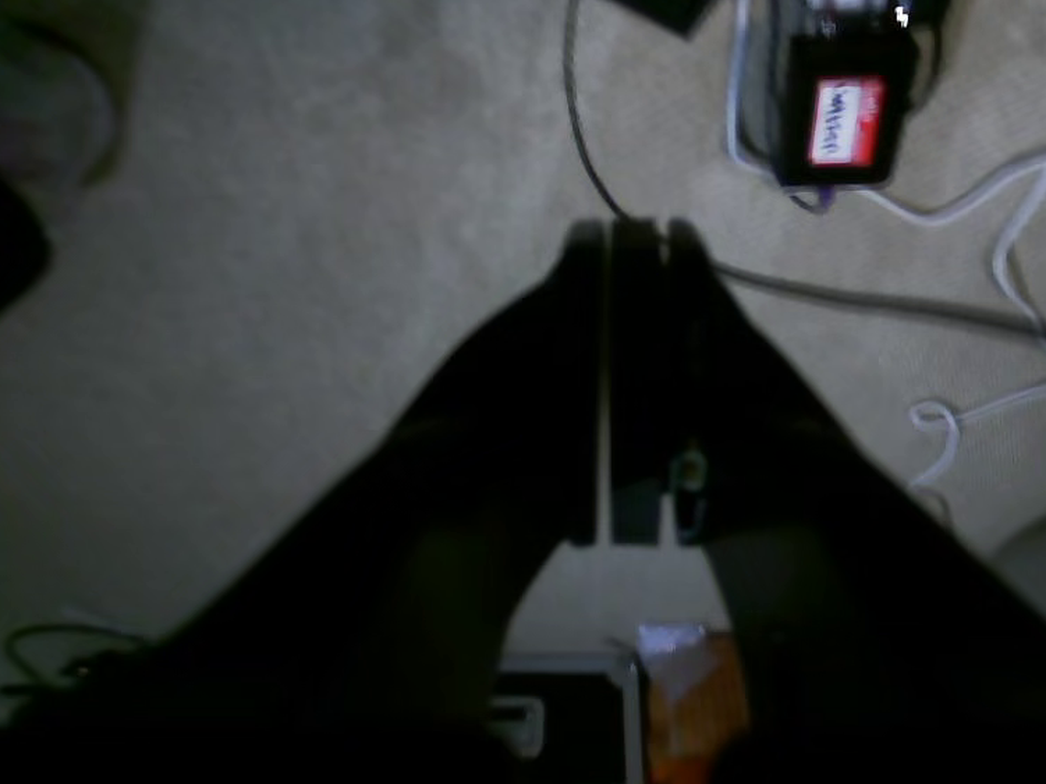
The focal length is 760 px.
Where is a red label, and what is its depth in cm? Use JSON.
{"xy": [846, 119], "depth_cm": 64.0}
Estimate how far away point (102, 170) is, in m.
0.751
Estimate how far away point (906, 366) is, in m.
0.928
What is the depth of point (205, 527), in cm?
108.8
